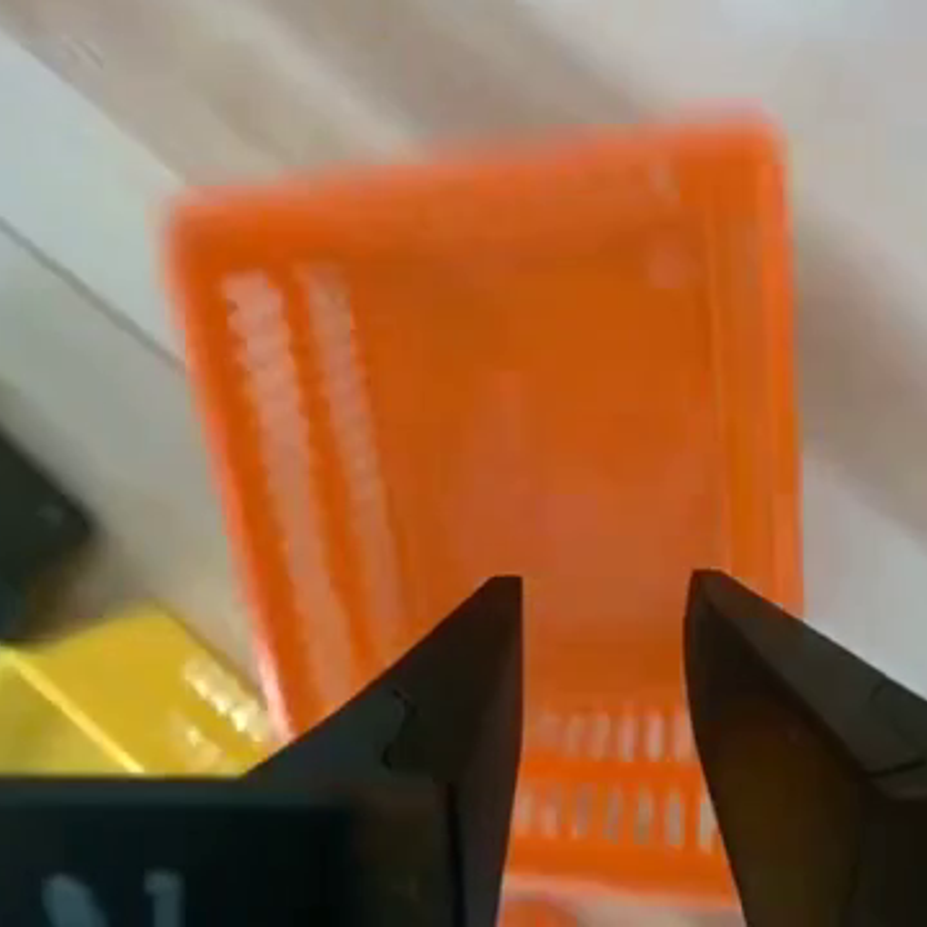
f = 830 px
> After spinning the image a half circle, would the yellow basket near <106, 704> lie left or right of centre?
right
> To slide the yellow basket near <106, 704> away from the centre of the photo, which side of it should I push, right or left?
right
